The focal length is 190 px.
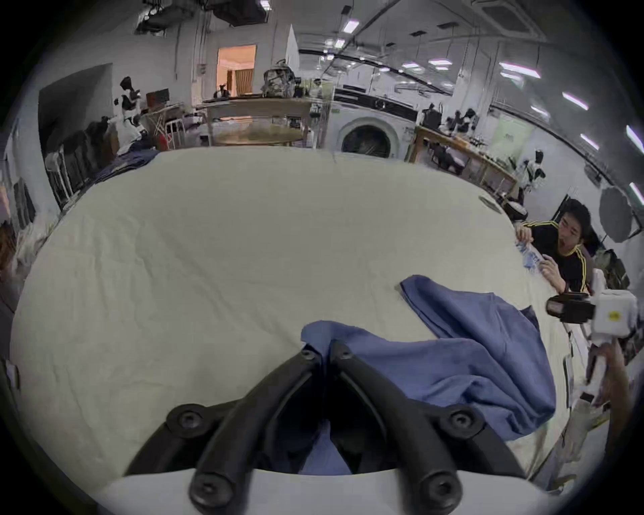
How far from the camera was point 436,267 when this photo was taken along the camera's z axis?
1.036ft

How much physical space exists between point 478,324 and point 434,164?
4.607 metres

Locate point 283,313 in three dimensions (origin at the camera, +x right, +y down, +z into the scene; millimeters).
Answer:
(-47, 67, 221)

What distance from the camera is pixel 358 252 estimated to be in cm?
30.9

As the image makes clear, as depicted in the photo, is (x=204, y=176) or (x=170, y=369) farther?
(x=204, y=176)

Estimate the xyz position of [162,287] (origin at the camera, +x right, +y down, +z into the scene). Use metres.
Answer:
(-0.220, 0.041, 0.202)

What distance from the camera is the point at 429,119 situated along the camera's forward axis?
4.458ft

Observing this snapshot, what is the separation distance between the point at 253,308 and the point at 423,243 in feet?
1.095

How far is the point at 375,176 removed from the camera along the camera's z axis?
55.2cm

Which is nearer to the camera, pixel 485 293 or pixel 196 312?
pixel 196 312

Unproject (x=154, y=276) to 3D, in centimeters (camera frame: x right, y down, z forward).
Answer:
(-24.5, 2.7, 20.8)

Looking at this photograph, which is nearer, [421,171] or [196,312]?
[196,312]

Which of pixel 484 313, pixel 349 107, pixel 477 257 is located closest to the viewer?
pixel 484 313

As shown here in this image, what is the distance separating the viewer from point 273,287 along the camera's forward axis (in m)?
0.242

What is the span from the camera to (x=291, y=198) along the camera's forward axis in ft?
1.275

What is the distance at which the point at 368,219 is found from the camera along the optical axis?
37.9cm

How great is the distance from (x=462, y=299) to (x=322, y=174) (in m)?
0.454

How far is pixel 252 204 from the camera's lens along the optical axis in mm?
356

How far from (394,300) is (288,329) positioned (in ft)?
0.496

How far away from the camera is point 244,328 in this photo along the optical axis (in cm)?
19.8

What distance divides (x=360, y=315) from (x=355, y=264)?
0.085 m

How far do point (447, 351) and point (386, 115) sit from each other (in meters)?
1.301

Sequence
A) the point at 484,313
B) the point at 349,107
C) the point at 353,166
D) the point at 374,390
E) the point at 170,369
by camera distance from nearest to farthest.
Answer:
1. the point at 374,390
2. the point at 170,369
3. the point at 484,313
4. the point at 353,166
5. the point at 349,107
